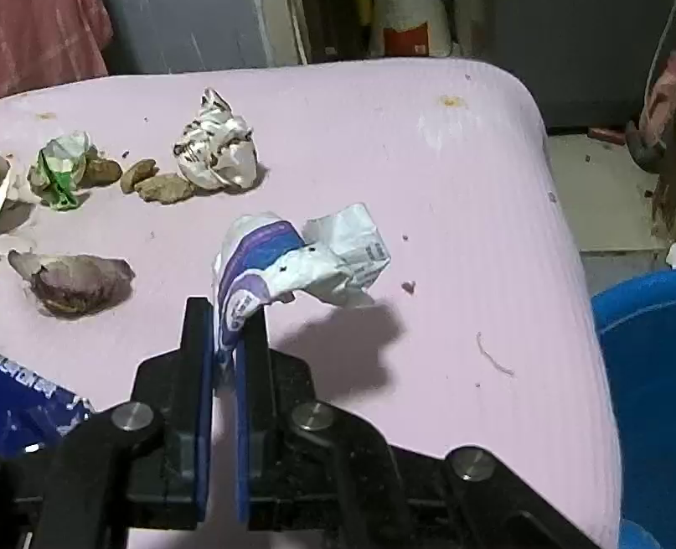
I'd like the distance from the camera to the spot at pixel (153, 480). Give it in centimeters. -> about 6.9cm
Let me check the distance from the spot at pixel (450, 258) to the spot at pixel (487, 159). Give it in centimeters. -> about 6.4cm
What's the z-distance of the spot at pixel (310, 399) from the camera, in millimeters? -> about 91mm
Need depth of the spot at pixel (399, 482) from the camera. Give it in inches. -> about 2.8in
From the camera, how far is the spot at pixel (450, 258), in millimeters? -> about 169mm
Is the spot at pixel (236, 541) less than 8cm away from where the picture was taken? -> no
